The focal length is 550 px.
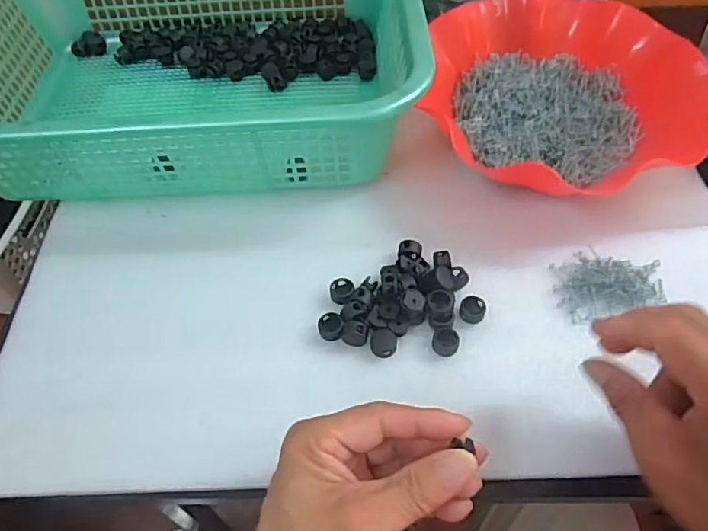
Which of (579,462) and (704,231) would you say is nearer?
(579,462)

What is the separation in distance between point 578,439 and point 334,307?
6.70 inches

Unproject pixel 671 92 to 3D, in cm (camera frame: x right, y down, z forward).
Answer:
(25.2, -13.8, 43.7)

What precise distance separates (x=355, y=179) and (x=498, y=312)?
14.8cm

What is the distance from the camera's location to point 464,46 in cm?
47.8

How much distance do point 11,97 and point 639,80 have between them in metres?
0.55

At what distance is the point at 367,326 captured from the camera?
366 millimetres

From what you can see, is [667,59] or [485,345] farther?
[667,59]

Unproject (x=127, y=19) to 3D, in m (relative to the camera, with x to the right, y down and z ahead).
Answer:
(-0.243, -0.264, 0.579)

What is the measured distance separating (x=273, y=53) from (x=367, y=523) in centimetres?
43.0

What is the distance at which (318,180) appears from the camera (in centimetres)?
42.8

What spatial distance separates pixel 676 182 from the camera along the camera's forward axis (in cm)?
43.7

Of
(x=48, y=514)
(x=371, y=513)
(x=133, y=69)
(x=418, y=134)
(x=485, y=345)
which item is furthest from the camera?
(x=48, y=514)

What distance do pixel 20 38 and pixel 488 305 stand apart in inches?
19.50

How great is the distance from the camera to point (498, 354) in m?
0.36

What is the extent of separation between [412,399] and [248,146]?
0.20 metres

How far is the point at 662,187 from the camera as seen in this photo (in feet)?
1.42

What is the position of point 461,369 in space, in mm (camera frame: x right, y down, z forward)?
(69, 67, 359)

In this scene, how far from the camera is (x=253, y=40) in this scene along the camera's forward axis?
0.54 meters

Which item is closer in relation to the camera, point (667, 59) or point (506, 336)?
point (506, 336)

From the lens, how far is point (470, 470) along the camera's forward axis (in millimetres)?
264

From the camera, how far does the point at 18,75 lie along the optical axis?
0.51 m

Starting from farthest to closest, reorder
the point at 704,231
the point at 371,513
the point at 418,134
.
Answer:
the point at 418,134, the point at 704,231, the point at 371,513
